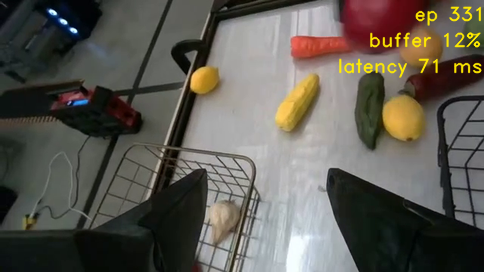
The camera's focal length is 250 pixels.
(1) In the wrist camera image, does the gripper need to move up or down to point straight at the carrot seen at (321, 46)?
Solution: up
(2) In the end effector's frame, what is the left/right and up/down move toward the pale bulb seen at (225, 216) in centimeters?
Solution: 4.0 to the left, 18.4 down
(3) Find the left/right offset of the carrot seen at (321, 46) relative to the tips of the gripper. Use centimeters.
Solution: 13.5 to the right
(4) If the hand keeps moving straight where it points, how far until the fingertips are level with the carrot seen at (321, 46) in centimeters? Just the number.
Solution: 39.8
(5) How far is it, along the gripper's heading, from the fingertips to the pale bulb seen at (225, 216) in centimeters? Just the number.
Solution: 21.3
